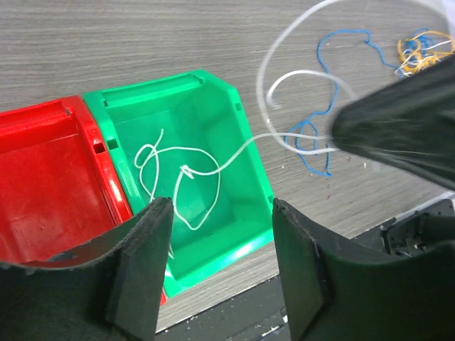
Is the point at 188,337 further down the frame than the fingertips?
Yes.
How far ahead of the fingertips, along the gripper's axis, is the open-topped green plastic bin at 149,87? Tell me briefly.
Looks like 14.2 centimetres.
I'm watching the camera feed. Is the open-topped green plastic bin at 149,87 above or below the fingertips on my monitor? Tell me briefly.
In the photo, the open-topped green plastic bin at 149,87 is above the fingertips.
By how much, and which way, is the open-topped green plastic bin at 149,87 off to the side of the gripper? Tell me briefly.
About 6.8 centimetres left, I think.
